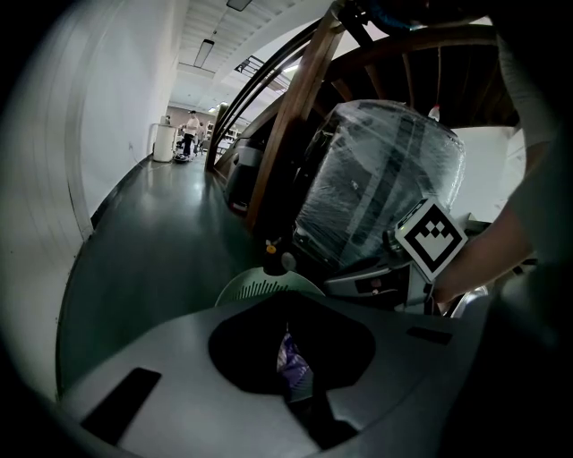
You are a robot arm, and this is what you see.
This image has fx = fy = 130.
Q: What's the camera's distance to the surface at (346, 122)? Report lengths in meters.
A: 0.499 m
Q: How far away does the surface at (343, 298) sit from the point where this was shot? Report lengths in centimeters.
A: 17.3 cm
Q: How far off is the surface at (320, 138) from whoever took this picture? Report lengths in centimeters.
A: 65.4 cm
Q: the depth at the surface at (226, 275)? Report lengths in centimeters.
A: 67.1 cm
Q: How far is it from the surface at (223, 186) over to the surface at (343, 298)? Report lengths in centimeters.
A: 209.0 cm
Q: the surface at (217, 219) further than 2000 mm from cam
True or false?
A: false
